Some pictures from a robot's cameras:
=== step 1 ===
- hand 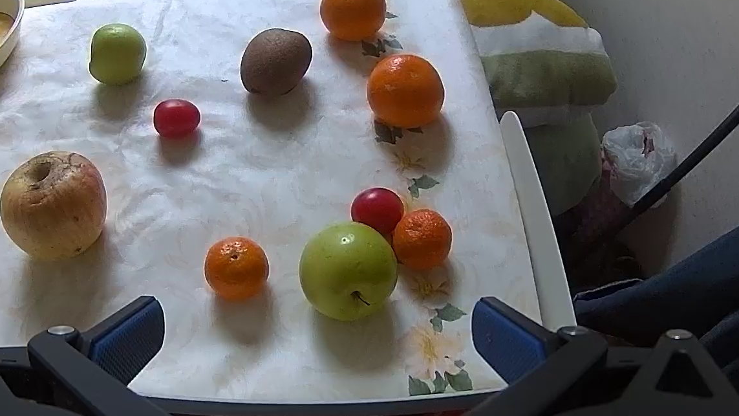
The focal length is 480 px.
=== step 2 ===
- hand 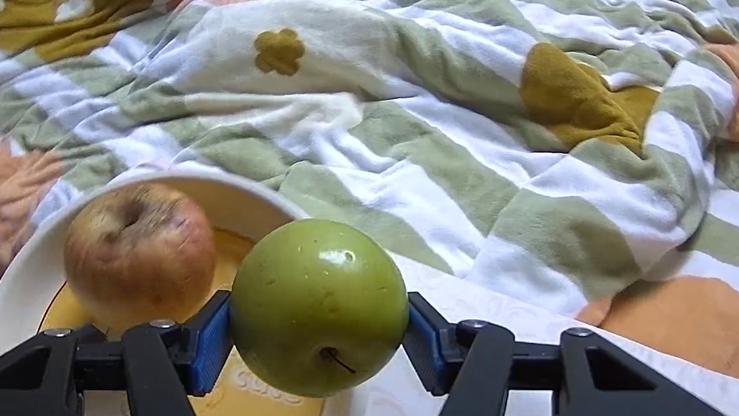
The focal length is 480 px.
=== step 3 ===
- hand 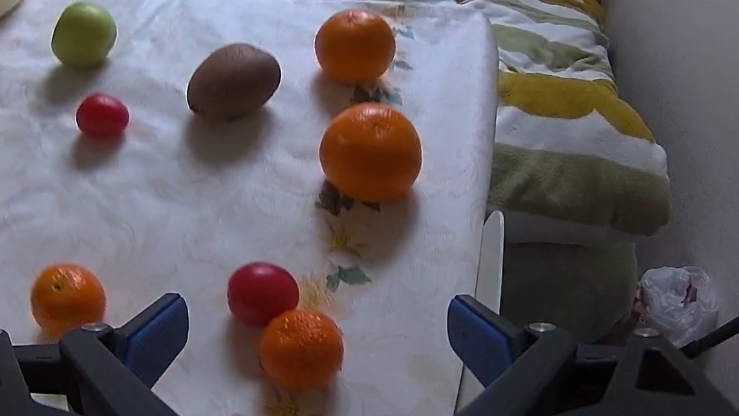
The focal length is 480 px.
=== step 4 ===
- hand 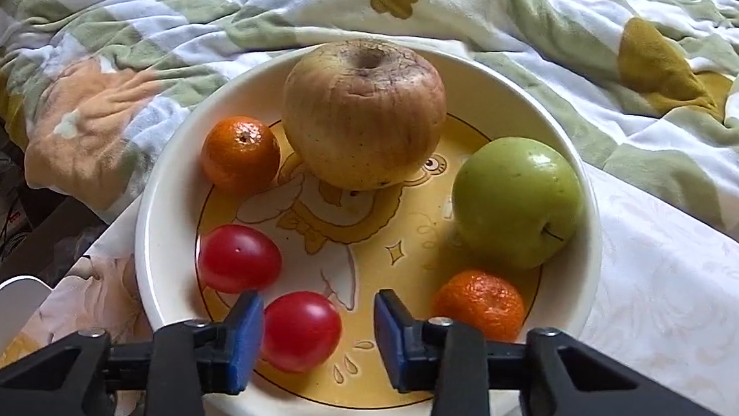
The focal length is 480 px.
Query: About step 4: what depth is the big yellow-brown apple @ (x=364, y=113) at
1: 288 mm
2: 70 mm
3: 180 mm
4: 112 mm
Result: 3
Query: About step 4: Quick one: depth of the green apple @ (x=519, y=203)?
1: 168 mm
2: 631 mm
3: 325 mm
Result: 1
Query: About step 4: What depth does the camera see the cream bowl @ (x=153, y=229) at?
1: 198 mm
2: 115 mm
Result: 1
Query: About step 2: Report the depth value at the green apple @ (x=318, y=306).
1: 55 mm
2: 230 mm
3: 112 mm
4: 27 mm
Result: 3
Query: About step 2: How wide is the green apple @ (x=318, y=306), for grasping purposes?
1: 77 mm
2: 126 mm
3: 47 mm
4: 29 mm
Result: 3
